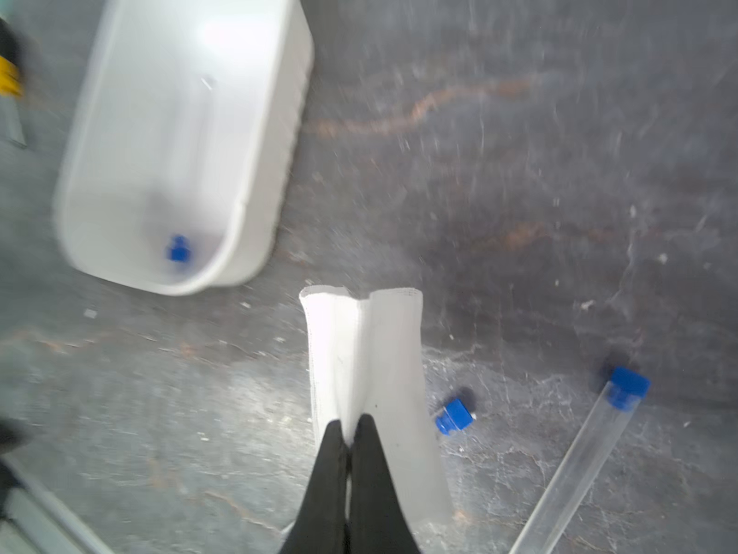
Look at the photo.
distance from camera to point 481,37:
235mm
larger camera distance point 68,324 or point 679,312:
point 68,324
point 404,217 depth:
232mm
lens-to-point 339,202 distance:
243mm
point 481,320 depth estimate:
214mm
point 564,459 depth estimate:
195mm
